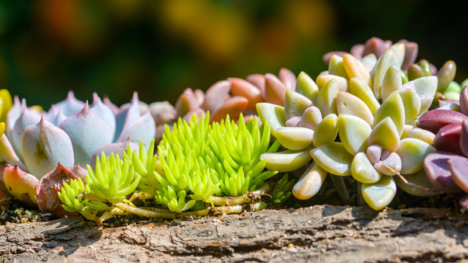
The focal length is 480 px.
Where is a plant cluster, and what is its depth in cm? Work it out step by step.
Pixel: (183, 173)
Endpoints: (58, 194), (276, 149)
Span in the image = √((276 - 58)² + (194 - 149)²) = 223 px
Physical span ≈ 9.5 cm
Depth = focal length × physical span / span in the image = 480 × 9.5 / 223 = 20.4 cm
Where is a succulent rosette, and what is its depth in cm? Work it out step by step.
Pixel: (355, 127)
Endpoints: (262, 155), (429, 107)
Span in the image = √((429 - 262)² + (155 - 107)²) = 174 px
Physical span ≈ 7.1 cm
Depth = focal length × physical span / span in the image = 480 × 7.1 / 174 = 19.6 cm
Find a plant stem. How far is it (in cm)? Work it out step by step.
Pixel: (184, 214)
Endpoints: (101, 215), (266, 206)
Span in the image = √((266 - 101)² + (215 - 206)²) = 165 px
Physical span ≈ 7.1 cm
Depth = focal length × physical span / span in the image = 480 × 7.1 / 165 = 20.7 cm
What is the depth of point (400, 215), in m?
0.182
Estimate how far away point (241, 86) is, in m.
0.276
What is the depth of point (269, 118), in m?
0.214
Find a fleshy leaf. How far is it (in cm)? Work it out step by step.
Pixel: (86, 134)
Endpoints: (76, 163), (93, 113)
Span in the image = √((93 - 76)² + (163 - 113)²) = 53 px
Physical span ≈ 2.6 cm
Depth = focal length × physical span / span in the image = 480 × 2.6 / 53 = 23.5 cm
